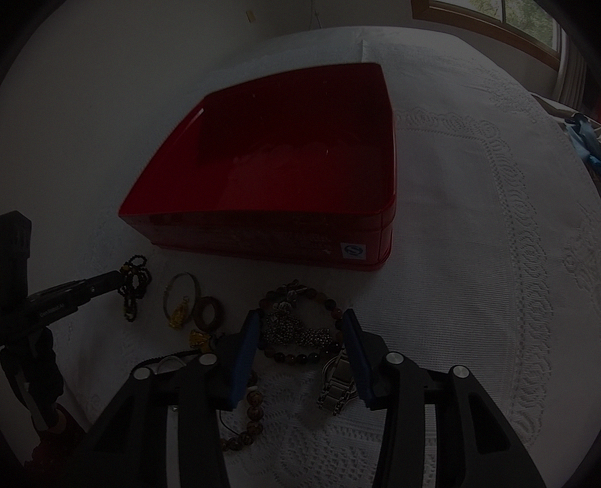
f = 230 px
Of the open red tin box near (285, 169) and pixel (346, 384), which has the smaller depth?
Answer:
I'd say pixel (346, 384).
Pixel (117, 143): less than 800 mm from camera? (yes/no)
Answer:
yes
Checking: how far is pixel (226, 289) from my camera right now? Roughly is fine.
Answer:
It's 185 mm away.
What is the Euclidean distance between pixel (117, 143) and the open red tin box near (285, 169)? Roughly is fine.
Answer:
It comes to 564 mm.
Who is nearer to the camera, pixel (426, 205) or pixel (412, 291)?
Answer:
pixel (412, 291)
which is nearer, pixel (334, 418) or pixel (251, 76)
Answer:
Pixel (334, 418) is closer.
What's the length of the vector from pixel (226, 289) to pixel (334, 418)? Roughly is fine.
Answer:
Roughly 131 mm in a straight line.
